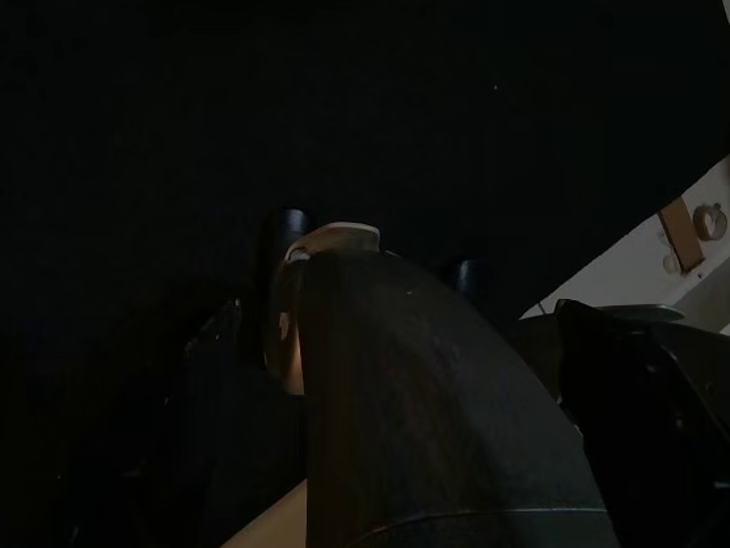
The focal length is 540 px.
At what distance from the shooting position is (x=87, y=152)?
1.889ft

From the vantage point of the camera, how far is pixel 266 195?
63.3 cm

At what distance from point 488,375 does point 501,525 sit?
5.2cm

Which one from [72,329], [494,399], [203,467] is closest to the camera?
[203,467]

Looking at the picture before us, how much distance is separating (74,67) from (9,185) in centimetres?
14.2

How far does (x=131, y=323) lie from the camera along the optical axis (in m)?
0.617

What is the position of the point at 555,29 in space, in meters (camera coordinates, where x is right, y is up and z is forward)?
(0.254, 0.326, 0.703)

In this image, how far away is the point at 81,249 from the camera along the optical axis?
59.0 cm

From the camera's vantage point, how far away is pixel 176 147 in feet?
1.960

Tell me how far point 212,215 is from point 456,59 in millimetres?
360

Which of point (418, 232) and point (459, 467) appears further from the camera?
point (418, 232)

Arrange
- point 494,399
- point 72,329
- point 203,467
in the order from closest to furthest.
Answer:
point 203,467 → point 494,399 → point 72,329

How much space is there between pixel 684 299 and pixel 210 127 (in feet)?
2.497

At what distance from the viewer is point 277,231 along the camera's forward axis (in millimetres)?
636

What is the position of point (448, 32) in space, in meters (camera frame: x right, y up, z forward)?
(0.105, 0.302, 0.660)

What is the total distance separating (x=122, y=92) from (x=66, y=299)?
237mm

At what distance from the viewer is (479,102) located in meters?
0.688

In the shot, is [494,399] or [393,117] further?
[393,117]

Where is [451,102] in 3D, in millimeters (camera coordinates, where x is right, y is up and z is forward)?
(111, 219, 678)

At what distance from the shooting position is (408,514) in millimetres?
109

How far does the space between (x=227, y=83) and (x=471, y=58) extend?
12.07 inches

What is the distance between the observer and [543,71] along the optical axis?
709mm
